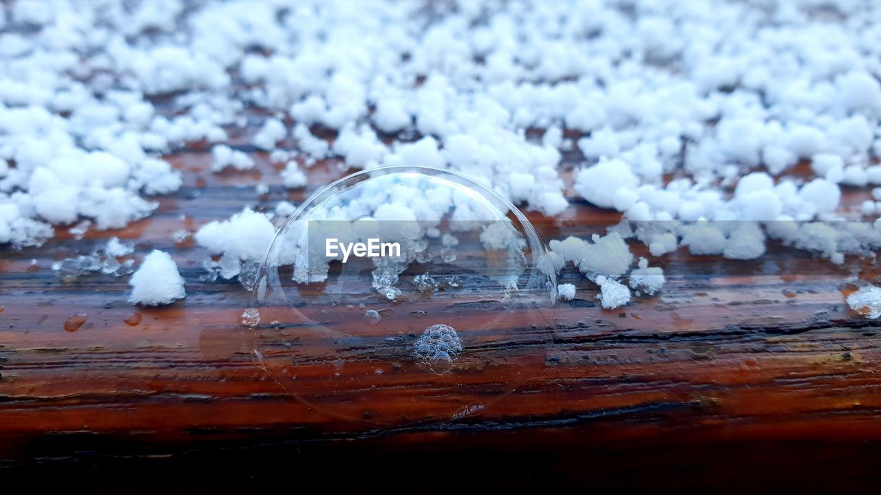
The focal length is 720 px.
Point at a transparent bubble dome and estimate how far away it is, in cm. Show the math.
Pixel: (405, 298)
Opposite edges: (246, 312), (555, 288)
Size in pixels = √((555 - 246)² + (312 - 288)²) = 310 px
True size ≈ 2.6 cm
Distance from the camera = focal length × true size / size in pixels = 720 × 2.6 / 310 = 6.0 cm
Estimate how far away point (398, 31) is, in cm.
10.3
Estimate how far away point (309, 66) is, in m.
0.09
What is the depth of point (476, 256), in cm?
6.4
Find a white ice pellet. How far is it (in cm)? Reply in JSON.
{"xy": [604, 181], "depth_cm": 7.5}
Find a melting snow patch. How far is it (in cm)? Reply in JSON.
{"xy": [157, 281], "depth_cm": 6.4}
